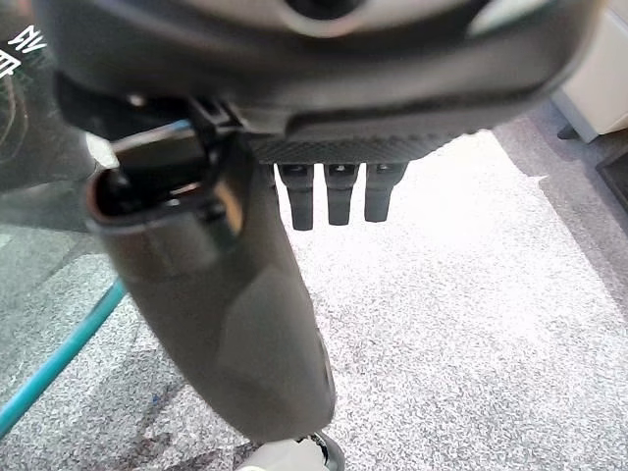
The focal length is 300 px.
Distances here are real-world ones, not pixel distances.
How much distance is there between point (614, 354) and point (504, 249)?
0.236m

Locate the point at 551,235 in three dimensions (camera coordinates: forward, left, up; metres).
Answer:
(0.586, -0.474, 0.020)

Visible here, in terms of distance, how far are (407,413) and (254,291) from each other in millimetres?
471

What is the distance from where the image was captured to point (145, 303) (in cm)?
6.2

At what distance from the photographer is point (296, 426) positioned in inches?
3.65

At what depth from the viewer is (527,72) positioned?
0.156ft

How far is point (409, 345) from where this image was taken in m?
0.481

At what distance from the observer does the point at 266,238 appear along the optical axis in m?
0.069

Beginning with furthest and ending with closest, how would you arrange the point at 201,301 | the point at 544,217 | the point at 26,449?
the point at 544,217 → the point at 26,449 → the point at 201,301

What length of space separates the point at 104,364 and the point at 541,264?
2.538ft

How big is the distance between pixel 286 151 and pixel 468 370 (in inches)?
20.48

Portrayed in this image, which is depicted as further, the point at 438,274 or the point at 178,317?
the point at 438,274

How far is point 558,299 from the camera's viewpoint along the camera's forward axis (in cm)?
52.5

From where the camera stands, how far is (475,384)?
46.1cm

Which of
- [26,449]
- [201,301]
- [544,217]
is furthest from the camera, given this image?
[544,217]

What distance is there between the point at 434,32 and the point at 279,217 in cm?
4.8

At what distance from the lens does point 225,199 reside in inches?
2.23

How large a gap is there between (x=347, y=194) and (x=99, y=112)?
9.7 centimetres

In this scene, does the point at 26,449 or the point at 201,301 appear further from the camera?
the point at 26,449

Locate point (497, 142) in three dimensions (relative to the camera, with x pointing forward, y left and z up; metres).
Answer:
(0.685, -0.427, 0.237)

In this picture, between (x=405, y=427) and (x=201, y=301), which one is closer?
(x=201, y=301)

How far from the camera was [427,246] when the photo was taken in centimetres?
55.9

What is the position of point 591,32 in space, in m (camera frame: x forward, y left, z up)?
(0.044, -0.042, 0.032)
